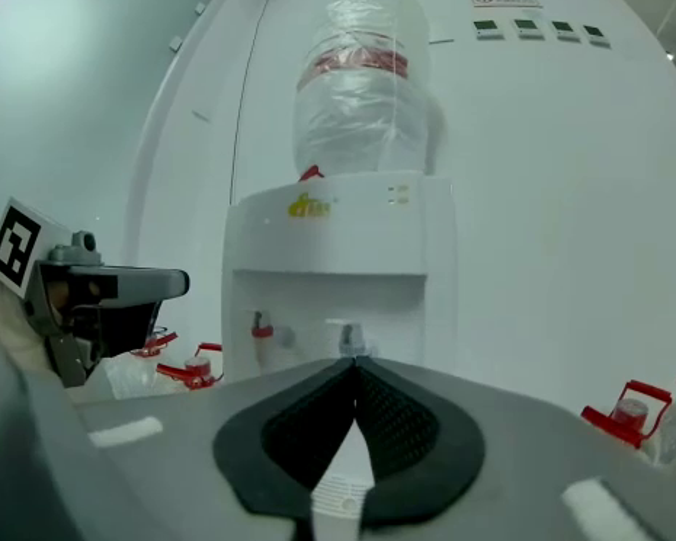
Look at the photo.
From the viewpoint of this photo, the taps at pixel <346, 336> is 206 millimetres away.
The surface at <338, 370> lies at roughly 101 millimetres from the camera.
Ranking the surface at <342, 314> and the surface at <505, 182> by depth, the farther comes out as the surface at <505, 182>.
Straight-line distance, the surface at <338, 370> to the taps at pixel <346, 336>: 106 millimetres.
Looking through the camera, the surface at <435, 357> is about 189 millimetres away.
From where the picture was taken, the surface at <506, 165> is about 378 millimetres away.
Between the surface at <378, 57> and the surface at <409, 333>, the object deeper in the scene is the surface at <378, 57>.
